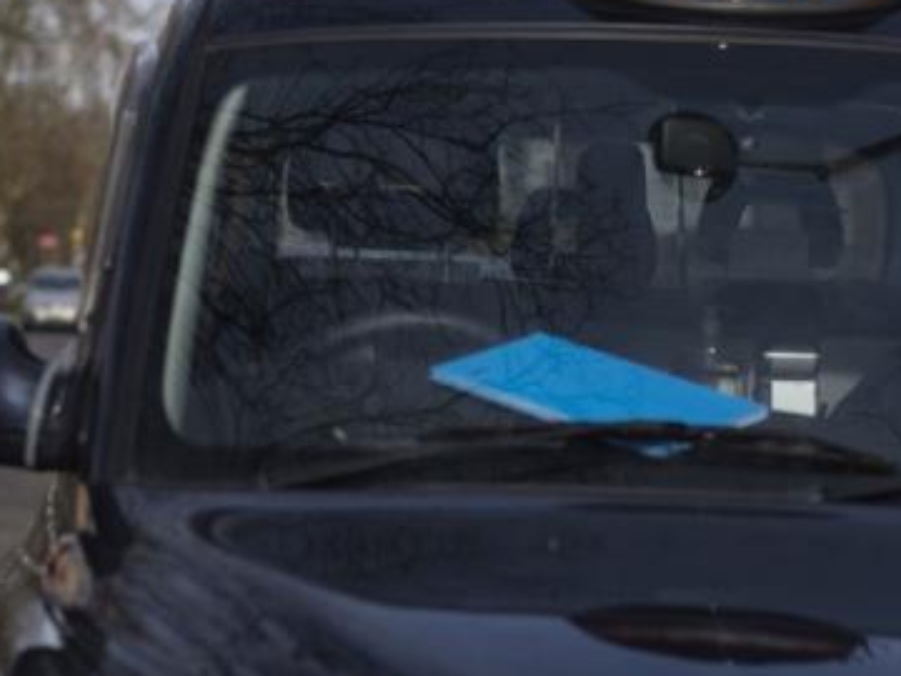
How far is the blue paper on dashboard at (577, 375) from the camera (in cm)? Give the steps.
Edge pixels: (431, 369), (766, 417)
True size ≈ 38.6 cm
Size in pixels = sqrt((766 - 431)^2 + (417 - 369)^2) = 338 px
Focal length ≈ 3560 px
Distance from the camera = focal length * true size / size in pixels = 3560 * 38.6 / 338 = 406.6 cm
